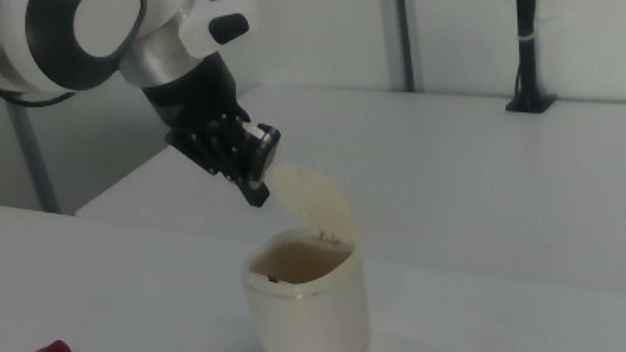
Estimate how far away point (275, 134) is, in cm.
92.0
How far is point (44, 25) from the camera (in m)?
0.71
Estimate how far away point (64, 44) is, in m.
0.72
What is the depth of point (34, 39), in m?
0.71
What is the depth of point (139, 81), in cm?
85.2
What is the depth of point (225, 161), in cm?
94.9
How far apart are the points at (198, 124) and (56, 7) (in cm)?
19.7
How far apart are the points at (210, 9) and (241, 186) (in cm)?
20.0
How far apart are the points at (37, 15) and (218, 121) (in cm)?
22.3
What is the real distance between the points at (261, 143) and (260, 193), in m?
0.09
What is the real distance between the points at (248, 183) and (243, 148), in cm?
4.0
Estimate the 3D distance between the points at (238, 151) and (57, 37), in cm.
24.7
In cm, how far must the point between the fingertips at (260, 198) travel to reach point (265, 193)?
1.8
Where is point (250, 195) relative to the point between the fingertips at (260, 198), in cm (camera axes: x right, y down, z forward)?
-0.7, -0.1, -1.9
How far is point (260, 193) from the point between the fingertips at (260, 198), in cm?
2.2
